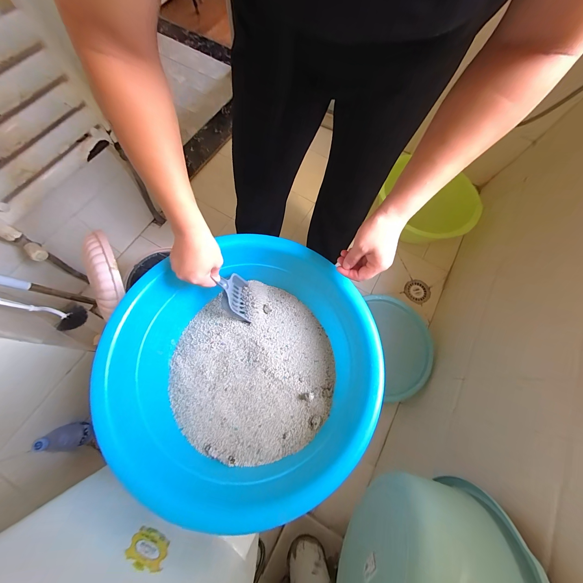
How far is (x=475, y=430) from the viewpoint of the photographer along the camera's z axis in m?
0.65

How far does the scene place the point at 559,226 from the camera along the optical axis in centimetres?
65.3

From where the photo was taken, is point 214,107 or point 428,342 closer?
point 428,342

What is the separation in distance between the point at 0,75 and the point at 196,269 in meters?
0.63

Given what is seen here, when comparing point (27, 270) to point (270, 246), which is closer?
point (270, 246)

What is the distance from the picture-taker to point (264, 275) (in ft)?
1.84

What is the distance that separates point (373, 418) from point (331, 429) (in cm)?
8.3

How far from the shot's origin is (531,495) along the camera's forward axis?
47.6cm

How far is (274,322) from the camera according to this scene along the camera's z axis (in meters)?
0.56

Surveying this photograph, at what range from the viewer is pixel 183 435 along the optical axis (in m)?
0.46

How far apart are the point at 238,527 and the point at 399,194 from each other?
509mm

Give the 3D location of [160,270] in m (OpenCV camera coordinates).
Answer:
(-0.237, -0.038, 0.452)

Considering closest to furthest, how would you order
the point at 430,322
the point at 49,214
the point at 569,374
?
1. the point at 569,374
2. the point at 49,214
3. the point at 430,322

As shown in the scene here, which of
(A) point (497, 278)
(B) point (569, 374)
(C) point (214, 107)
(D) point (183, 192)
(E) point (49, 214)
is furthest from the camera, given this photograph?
(C) point (214, 107)

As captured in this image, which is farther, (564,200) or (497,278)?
(497,278)

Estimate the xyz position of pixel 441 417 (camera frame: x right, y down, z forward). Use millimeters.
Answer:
(461, 387, 763)

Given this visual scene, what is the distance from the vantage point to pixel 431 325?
1.08m

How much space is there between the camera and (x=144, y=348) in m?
0.46

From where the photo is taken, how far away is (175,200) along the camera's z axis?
0.36 metres

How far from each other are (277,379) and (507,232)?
1012 mm

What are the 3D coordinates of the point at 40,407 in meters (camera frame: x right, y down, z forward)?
(-0.676, 0.313, 0.670)

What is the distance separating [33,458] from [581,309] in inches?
55.88

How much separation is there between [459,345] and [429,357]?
10.5 centimetres
